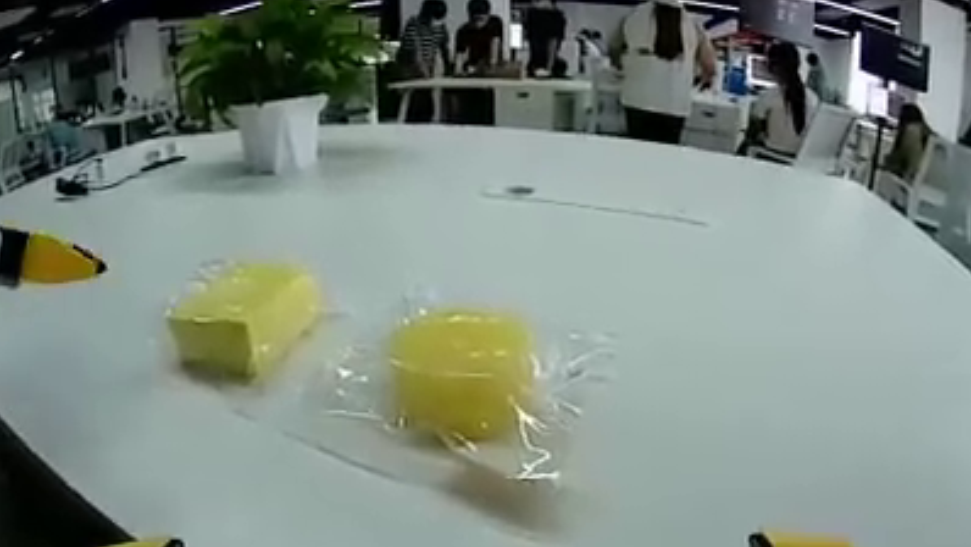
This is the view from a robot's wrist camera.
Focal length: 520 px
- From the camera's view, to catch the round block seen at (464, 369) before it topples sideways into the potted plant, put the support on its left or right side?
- left
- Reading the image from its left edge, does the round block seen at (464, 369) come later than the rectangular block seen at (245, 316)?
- yes
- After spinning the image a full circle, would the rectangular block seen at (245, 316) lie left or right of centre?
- left
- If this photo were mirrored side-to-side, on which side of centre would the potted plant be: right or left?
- right
